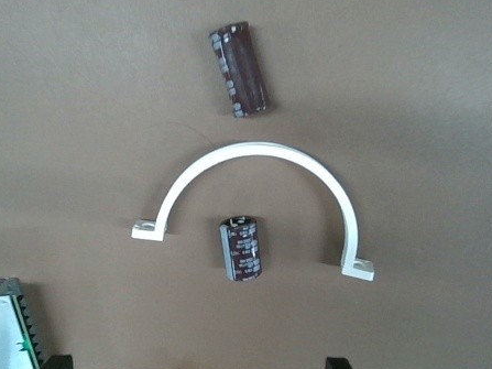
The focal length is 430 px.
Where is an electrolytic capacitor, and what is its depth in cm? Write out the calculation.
Location: (233, 45)
Endpoints: (227, 25), (254, 112)
Span in the image = √((254 - 227)² + (112 - 25)²) = 91 px
Real span ≈ 6.1 cm
Depth = focal length × real span / span in the image = 430 × 6.1 / 91 = 28.8 cm
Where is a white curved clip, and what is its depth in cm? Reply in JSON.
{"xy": [152, 230], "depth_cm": 34.1}
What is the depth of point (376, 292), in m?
0.37
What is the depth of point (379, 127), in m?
0.33
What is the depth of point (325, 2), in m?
0.30
